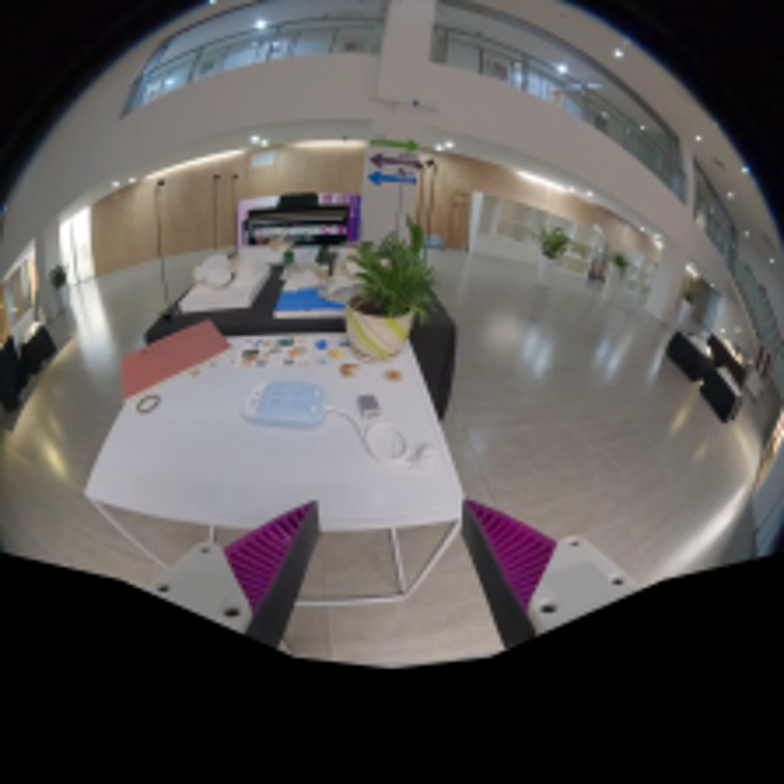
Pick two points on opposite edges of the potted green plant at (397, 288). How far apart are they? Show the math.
Physical span ≈ 17.3 cm
Edge pixels: (362, 288), (432, 288)
Span in the image = 432 - 362 = 70 px
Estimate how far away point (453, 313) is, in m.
3.150
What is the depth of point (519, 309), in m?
3.510
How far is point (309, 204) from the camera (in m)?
3.394
